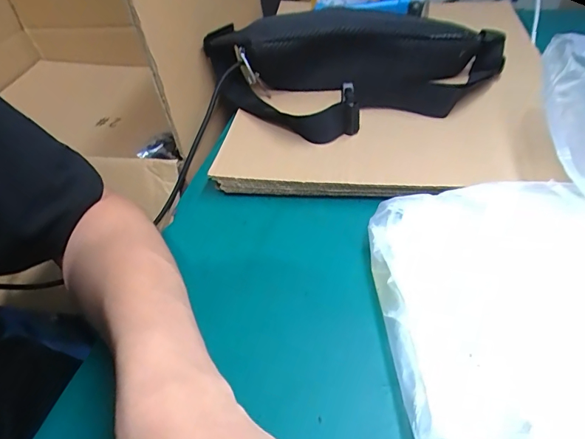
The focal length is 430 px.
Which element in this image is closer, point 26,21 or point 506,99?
point 506,99

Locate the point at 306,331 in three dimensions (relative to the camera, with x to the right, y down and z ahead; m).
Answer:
(0.011, 0.086, 0.332)

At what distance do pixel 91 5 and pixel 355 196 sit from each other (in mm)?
440

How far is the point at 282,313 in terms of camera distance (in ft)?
1.148

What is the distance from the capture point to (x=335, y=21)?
1.681ft

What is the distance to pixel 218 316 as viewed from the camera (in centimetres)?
34.9

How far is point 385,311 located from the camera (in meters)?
0.311

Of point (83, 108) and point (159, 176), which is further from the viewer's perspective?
point (83, 108)

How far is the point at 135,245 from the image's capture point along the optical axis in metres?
0.291

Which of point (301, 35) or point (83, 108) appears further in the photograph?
point (83, 108)

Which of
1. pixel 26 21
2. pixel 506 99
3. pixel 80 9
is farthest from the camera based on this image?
pixel 26 21

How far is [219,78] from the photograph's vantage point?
1.751 ft

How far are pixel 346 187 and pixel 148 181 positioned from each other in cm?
22.3

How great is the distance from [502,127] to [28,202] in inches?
17.49

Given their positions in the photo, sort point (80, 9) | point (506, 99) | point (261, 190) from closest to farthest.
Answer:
point (261, 190) < point (506, 99) < point (80, 9)

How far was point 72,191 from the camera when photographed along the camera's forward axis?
31.5 centimetres

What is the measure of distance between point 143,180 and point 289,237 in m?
0.191

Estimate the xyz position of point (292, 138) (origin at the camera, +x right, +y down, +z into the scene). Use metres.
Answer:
(0.000, -0.090, 0.478)

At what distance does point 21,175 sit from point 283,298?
0.679 feet

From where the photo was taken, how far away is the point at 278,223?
41.2 cm

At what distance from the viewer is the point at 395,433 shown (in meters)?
0.267

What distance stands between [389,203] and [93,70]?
0.759 m

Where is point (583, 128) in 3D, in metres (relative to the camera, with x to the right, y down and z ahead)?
(0.234, -0.074, 0.346)
